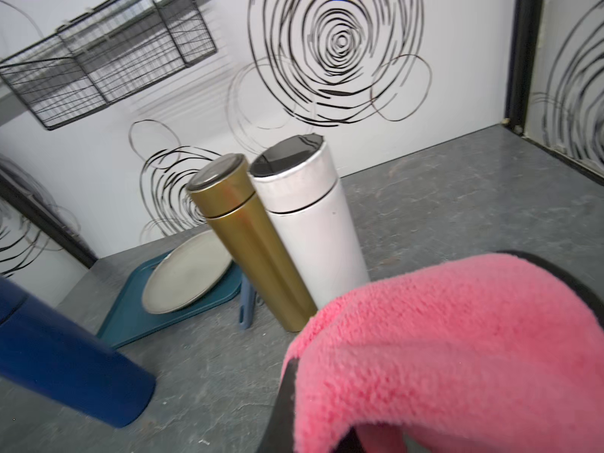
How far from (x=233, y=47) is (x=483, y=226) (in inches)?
20.93

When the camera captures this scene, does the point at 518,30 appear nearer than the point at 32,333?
No

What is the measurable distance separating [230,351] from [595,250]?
0.454 metres

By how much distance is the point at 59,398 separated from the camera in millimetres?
290

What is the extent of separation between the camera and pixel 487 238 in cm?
32.9

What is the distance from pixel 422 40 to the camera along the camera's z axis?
46.6 centimetres

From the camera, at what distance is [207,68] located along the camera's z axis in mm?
527

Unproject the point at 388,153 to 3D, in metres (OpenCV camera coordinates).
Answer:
(0.205, -0.161, 0.592)

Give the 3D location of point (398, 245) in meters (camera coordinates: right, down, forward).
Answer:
(0.147, 0.027, 0.382)

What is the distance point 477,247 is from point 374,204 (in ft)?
0.613

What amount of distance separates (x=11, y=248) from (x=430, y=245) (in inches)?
38.65

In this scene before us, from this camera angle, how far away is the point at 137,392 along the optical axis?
0.342 meters

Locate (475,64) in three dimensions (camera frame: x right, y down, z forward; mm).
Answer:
(339, -293, 480)

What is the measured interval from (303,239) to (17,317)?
0.291 metres

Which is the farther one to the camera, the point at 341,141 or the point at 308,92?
the point at 341,141

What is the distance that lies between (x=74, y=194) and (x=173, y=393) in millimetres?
663

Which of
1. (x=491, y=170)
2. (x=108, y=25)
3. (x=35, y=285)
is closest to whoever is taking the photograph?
(x=491, y=170)

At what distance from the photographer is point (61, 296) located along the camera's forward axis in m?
0.742

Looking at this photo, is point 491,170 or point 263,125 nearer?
point 491,170

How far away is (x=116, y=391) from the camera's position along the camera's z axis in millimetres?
321

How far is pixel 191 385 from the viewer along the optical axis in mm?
346

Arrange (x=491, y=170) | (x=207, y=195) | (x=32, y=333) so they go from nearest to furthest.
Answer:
(x=207, y=195)
(x=32, y=333)
(x=491, y=170)

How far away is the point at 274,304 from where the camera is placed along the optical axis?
31.0 centimetres
